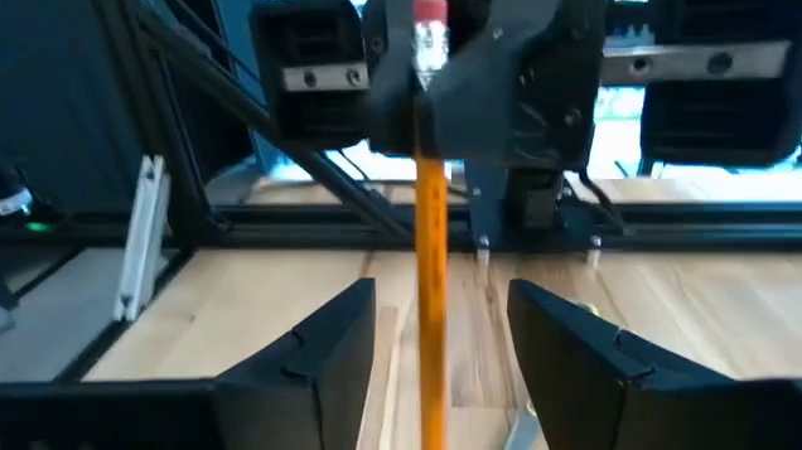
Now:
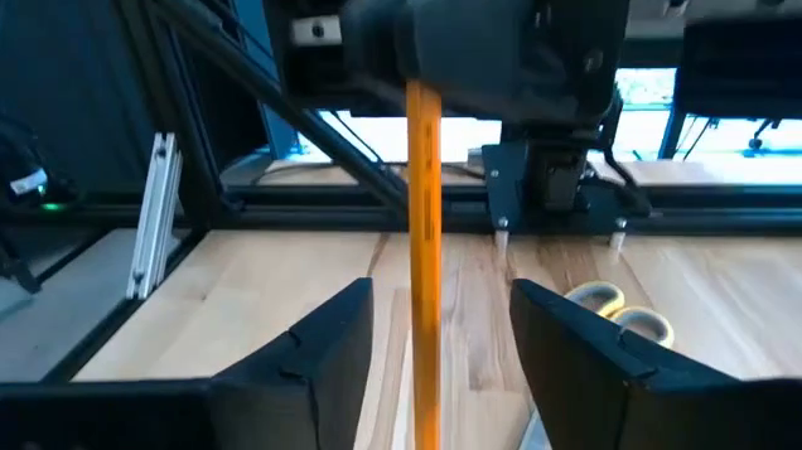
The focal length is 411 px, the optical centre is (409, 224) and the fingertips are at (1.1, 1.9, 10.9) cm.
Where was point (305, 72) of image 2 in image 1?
[298, 115]
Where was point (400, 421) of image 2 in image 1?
[384, 437]
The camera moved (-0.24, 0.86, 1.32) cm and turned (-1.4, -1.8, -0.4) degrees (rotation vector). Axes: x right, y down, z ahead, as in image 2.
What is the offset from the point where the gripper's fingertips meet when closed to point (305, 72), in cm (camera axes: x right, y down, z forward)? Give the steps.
Match in image 1: (298, 115)
Lens distortion: small
Corrected for the turn = (298, 115) rotated by (1.4, 1.8, 0.4) degrees = (312, 104)
Parallax in y = 104 - 72 = 32 px
Pixels from centre = 104 - 224 = -120 px
Depth = (focal length × move down - pixels from centre × move ahead) / parallax = (411 × 0.86 - (-120) × 1.32) / 32 = (353.46 - (-158.4)) / 32 = 511.86 / 32 = 16.0 cm
Right of the camera = (x - centre x) × depth / focal length = (305 - 409) × 16.0 / 411 = -4.0 cm
Down from the camera = (y - centre y) × depth / focal length = (72 - 224) × 16.0 / 411 = -5.9 cm
From the fingertips = (right, down, depth) - fingertips = (-4.0, -5.9, 16.0) - (1.1, 1.9, 10.9) = (-5.1, -7.8, 5.1) cm
Is that point where the fingertips would close? no
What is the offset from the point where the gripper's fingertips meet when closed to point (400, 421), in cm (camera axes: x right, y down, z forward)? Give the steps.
Match in image 1: (384, 437)
Lens distortion: small
Corrected for the turn = (384, 437) rotated by (1.4, 1.8, 0.4) degrees = (396, 424)
Parallax in x = 396 - 400 = -4 px, too small to triangulate
Depth by eye ≈ 24.1 cm
Right of the camera ≈ -0.5 cm
Down from the camera ≈ 11.7 cm
From the fingertips = (right, down, depth) - fingertips = (-0.5, 11.7, 24.1) - (1.1, 1.9, 10.9) = (-1.6, 9.8, 13.2) cm
Is that point where the fingertips would close? no
